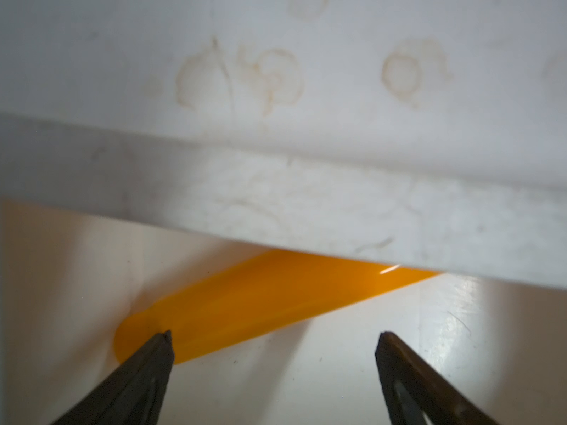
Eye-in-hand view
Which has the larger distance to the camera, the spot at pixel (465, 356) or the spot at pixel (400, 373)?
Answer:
spot at pixel (465, 356)
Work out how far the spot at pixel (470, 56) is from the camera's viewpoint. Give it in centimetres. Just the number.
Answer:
4.4
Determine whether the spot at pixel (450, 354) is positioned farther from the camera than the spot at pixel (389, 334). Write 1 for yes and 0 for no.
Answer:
1
